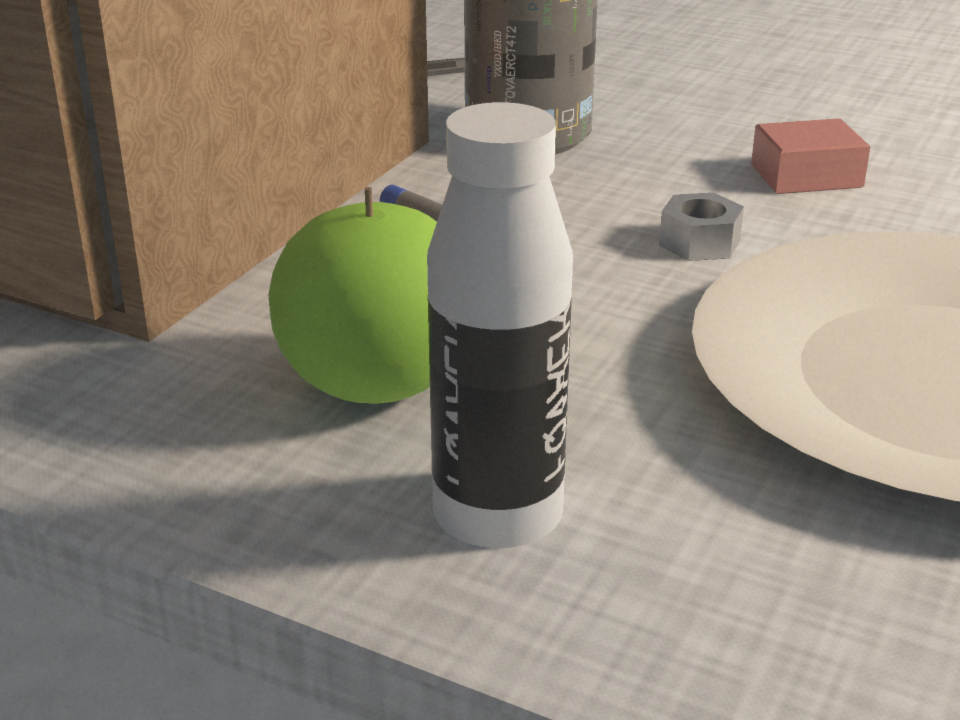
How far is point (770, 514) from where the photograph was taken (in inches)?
17.32

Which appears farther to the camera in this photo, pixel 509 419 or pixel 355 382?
pixel 355 382

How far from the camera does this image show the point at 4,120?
0.495 m

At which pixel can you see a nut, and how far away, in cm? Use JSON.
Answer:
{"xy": [701, 226], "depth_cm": 58.3}

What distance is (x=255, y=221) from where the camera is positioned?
57.9 cm

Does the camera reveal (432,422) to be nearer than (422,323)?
Yes

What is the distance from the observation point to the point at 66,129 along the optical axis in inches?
19.09

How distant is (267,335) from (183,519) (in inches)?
4.61

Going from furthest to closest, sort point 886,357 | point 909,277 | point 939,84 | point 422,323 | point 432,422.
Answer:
1. point 939,84
2. point 909,277
3. point 886,357
4. point 422,323
5. point 432,422

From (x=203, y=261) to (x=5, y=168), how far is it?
85 millimetres

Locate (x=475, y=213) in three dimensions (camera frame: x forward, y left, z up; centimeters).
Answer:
(37.4, 0.1, 4.0)

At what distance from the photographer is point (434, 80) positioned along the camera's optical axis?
783mm

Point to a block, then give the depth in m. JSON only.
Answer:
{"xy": [810, 156], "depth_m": 0.641}

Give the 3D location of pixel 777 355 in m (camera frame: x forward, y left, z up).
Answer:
(0.509, -0.111, 0.002)

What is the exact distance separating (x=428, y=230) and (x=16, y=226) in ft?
0.543

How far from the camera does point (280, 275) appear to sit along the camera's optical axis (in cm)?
47.1

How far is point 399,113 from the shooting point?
2.198 feet

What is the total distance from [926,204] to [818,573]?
0.285 meters

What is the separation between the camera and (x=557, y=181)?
0.663 metres
